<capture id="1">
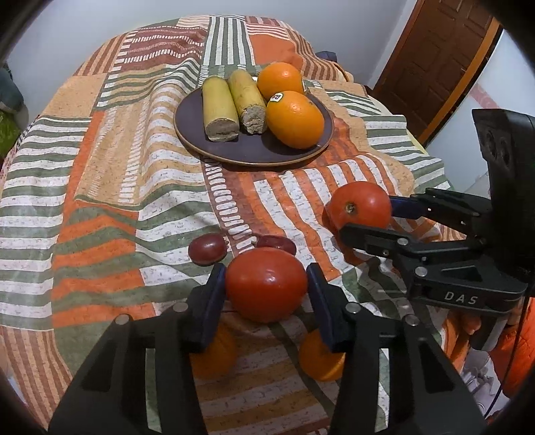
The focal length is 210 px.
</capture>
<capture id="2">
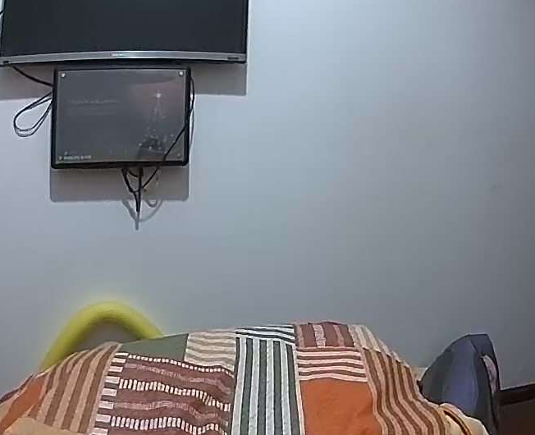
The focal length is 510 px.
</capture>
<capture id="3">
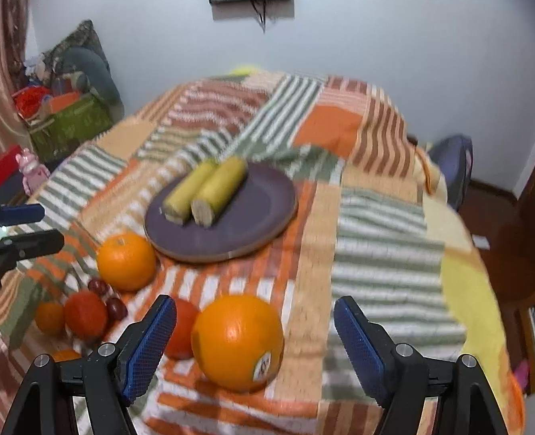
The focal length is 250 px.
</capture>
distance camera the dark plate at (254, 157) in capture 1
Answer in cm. About 18.8 centimetres
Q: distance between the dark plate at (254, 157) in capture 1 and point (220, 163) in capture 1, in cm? About 3.4 centimetres
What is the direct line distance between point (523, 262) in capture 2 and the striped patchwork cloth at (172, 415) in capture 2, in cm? About 174.8 centimetres
